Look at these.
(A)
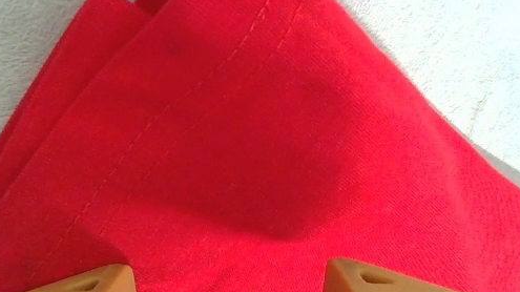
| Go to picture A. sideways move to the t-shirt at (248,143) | Right 0.5 centimetres. |
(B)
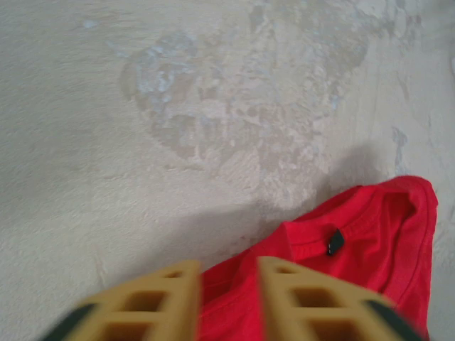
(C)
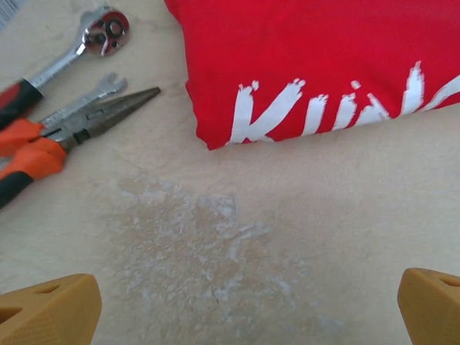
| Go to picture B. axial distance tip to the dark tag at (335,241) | 8.5 centimetres. |
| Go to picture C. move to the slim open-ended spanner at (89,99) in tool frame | Left 10.9 centimetres, up 2.8 centimetres, forward 13.9 centimetres. |
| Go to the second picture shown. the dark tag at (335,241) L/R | Right. |
